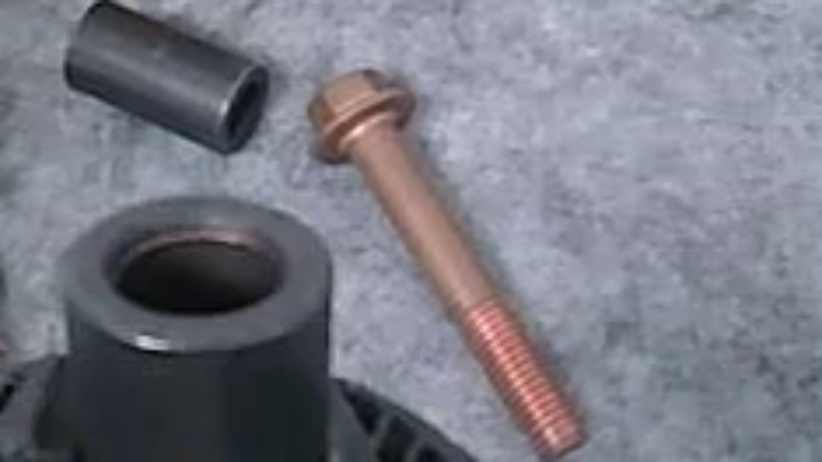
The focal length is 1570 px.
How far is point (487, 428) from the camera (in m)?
0.26
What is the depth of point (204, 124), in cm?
28.3
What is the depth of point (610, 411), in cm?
26.4
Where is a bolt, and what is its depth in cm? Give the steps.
Position in the image: (362, 117)
Opposite edges: (340, 77), (515, 419)
Apparent span = sqrt((515 - 340)^2 + (419 - 77)^2) = 384 px
True span ≈ 6.7 cm
Distance = focal length * true span / apparent span = 1570 * 6.7 / 384 = 27.4 cm
